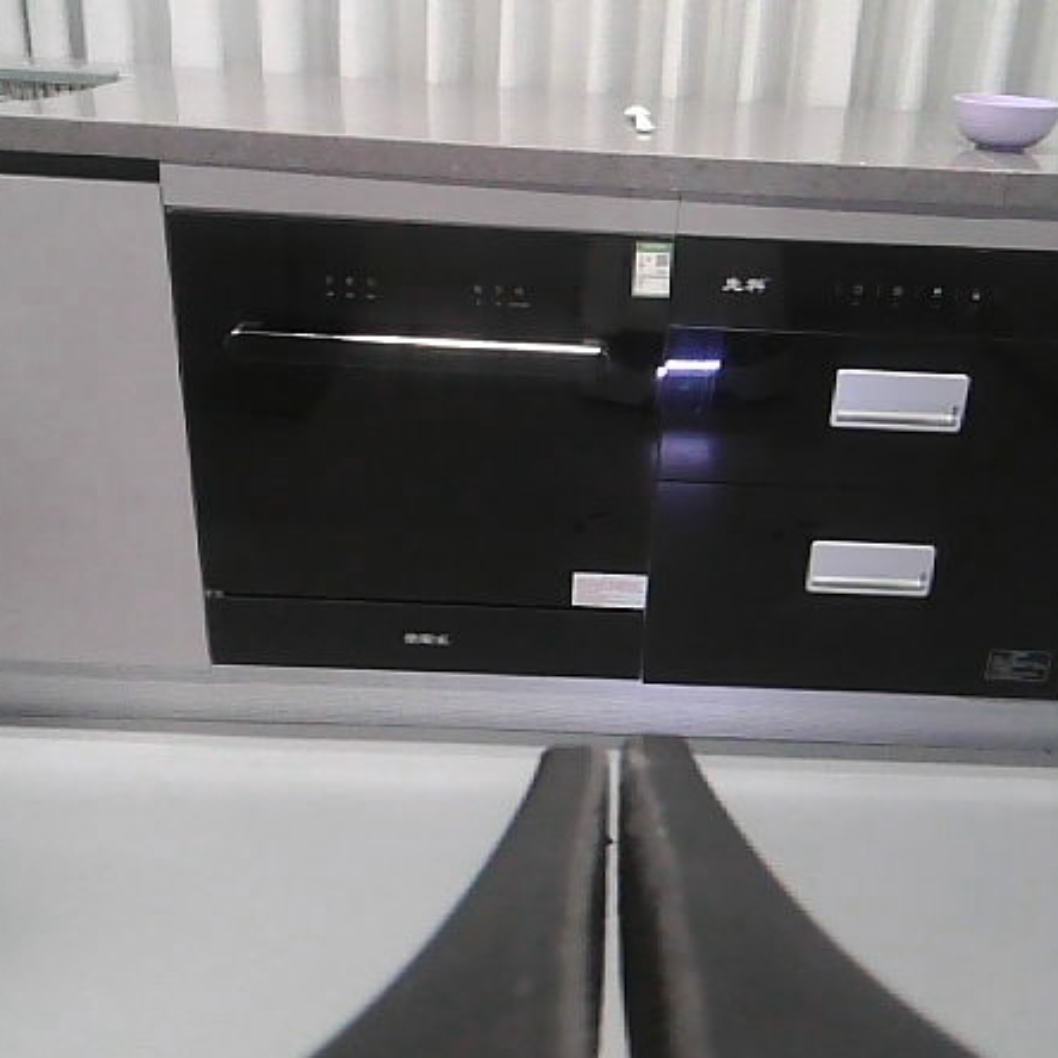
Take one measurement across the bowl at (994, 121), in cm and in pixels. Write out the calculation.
True size: about 11.7 cm
Endpoints: (956, 121), (1056, 121)
Size in pixels = 1056 - 956 = 100 px
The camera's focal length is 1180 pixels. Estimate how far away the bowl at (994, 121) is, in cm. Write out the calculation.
Depth = focal length * true size / size in pixels = 1180 * 11.7 / 100 = 138.1 cm
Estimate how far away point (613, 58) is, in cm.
190.3
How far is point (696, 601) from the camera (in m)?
1.596
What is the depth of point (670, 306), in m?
1.415
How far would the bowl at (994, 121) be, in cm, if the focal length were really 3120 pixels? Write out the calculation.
Depth = focal length * true size / size in pixels = 3120 * 11.7 / 100 = 365.0 cm
